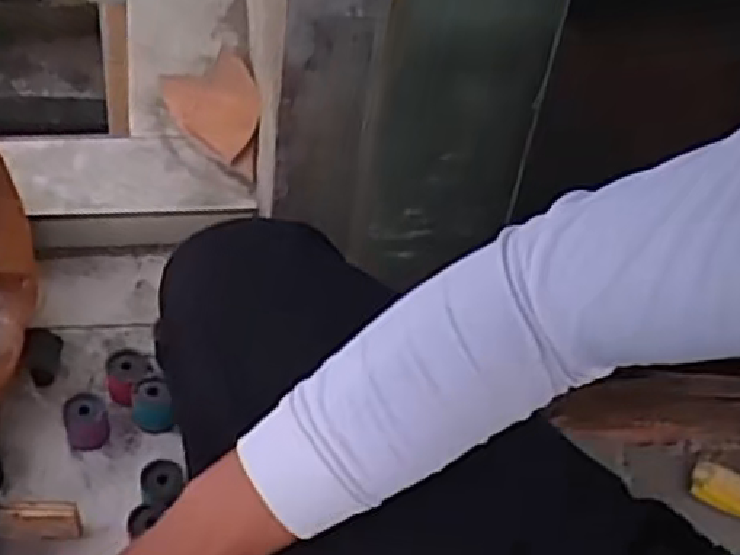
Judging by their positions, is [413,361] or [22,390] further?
[22,390]

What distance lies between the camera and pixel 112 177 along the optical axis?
3.723 ft

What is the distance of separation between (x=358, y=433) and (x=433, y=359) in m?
0.06

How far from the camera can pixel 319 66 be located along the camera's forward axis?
2.775ft

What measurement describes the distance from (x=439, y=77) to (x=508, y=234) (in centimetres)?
32.3

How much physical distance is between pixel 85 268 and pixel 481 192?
497mm

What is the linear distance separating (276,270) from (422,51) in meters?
0.24

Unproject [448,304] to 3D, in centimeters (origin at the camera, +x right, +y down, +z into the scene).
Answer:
(4.3, 1.5, 52.3)

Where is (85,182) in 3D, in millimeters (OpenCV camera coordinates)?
(-349, -116, 1128)

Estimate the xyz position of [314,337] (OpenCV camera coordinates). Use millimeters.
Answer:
(-42, 45, 693)

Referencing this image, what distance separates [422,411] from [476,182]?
0.40m

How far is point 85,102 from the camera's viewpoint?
7.789 feet

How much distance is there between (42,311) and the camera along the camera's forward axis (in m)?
1.03

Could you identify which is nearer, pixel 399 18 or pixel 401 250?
pixel 399 18

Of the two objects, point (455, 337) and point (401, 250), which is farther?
point (401, 250)

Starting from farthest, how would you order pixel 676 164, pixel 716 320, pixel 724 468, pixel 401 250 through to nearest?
1. pixel 724 468
2. pixel 401 250
3. pixel 676 164
4. pixel 716 320

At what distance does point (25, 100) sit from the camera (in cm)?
233.9

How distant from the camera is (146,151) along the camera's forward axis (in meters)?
1.17

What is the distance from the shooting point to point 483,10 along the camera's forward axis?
787mm

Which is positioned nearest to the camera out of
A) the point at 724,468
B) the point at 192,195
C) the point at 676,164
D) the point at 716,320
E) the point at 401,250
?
the point at 716,320

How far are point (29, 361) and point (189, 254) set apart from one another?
41.4 cm

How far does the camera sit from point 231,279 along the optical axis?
672mm

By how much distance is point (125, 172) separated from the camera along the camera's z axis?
1.15 metres
